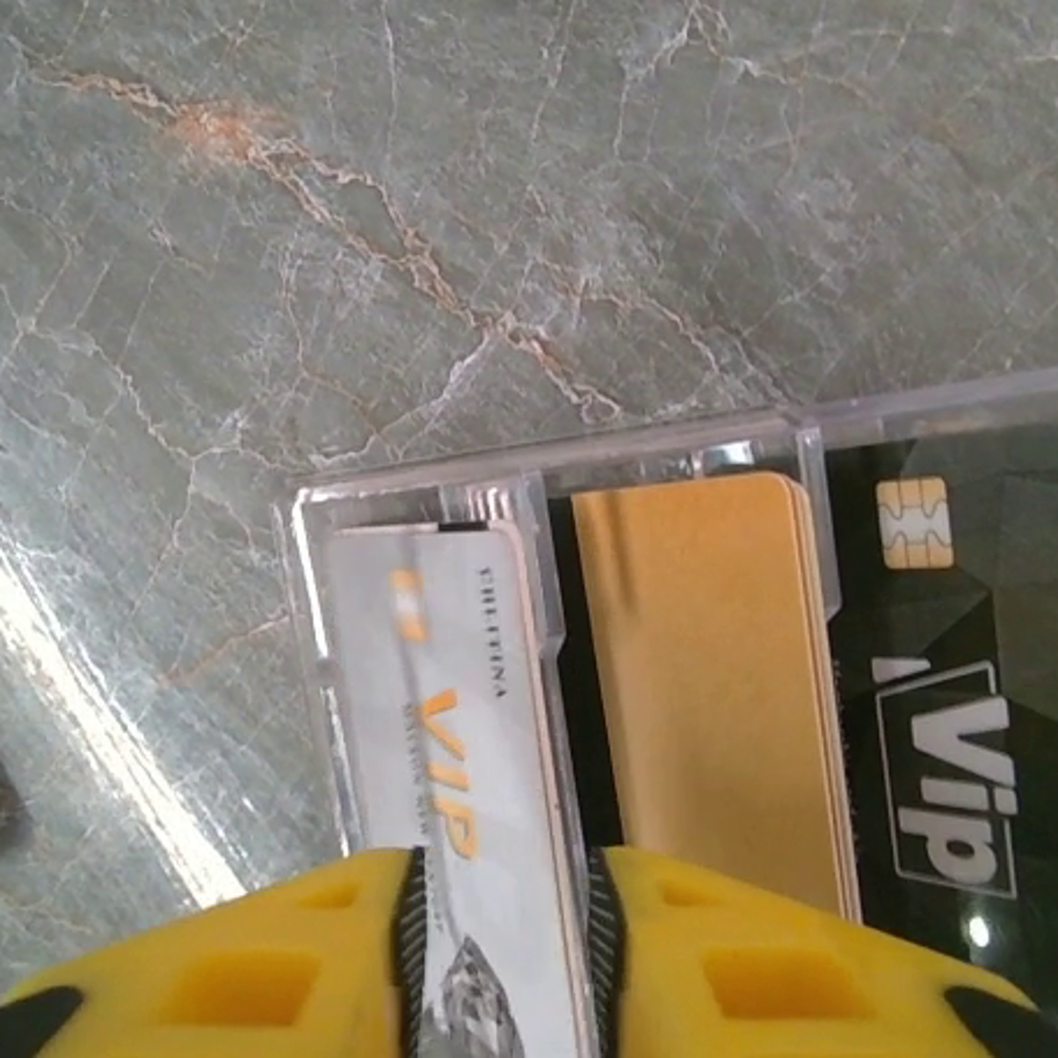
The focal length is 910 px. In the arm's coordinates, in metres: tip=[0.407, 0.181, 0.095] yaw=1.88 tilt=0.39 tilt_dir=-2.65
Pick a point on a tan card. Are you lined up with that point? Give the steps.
Tan card: pixel (708, 674)
Spot straight below the gripper: (527, 793)
Gap right in the image ≈ 0.023 m
Gap up in the image ≈ 0.018 m
Image right, in the arm's axes = (cos(yaw), sin(yaw)) = (cos(1.88), sin(1.88)) = (-0.304, 0.953)
Image up, in the arm's axes = (-sin(yaw), cos(yaw)) = (-0.953, -0.304)
Move = gap right × image right + gap up × image up = 0.023 × (-0.304, 0.953) + 0.018 × (-0.953, -0.304) = (-0.024, 0.016) m
New position = tip + move = (0.407, 0.181) + (-0.024, 0.016) = (0.383, 0.197) m
Length of the move = √((-0.024)² + 0.016²) = 0.029 m
Lined up (within 0.02 m)? 0.029 ≥ 0.02, so no
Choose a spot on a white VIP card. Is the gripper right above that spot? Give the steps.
White VIP card: pixel (453, 743)
Spot straight below the gripper: (527, 793)
Gap right in the image ≈ -0.012 m
Gap up in the image ≈ 0.003 m
Image right, in the arm's axes = (cos(yaw), sin(yaw)) = (cos(1.88), sin(1.88)) = (-0.304, 0.953)
Image up, in the arm's axes = (-sin(yaw), cos(yaw)) = (-0.953, -0.304)
Move = gap right × image right + gap up × image up = -0.012 × (-0.304, 0.953) + 0.003 × (-0.953, -0.304) = (0.001, -0.012) m
New position = tip + move = (0.407, 0.181) + (0.001, -0.012) = (0.408, 0.169) m
Length of the move = √(0.001² + (-0.012)²) = 0.012 m
Lined up (within 0.02 m)? 0.012 < 0.02, so yes
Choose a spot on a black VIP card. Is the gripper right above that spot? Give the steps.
Black VIP card: pixel (1010, 697)
Spot straight below the gripper: (527, 793)
Gap right in the image ≈ 0.058 m
Gap up in the image ≈ 0.016 m
Image right, in the arm's axes = (cos(yaw), sin(yaw)) = (cos(1.88), sin(1.88)) = (-0.304, 0.953)
Image up, in the arm's axes = (-sin(yaw), cos(yaw)) = (-0.953, -0.304)
Move = gap right × image right + gap up × image up = 0.058 × (-0.304, 0.953) + 0.016 × (-0.953, -0.304) = (-0.033, 0.050) m
New position = tip + move = (0.407, 0.181) + (-0.033, 0.050) = (0.374, 0.231) m
Length of the move = √((-0.033)² + 0.050²) = 0.060 m
Lined up (within 0.02 m)? 0.060 ≥ 0.02, so no
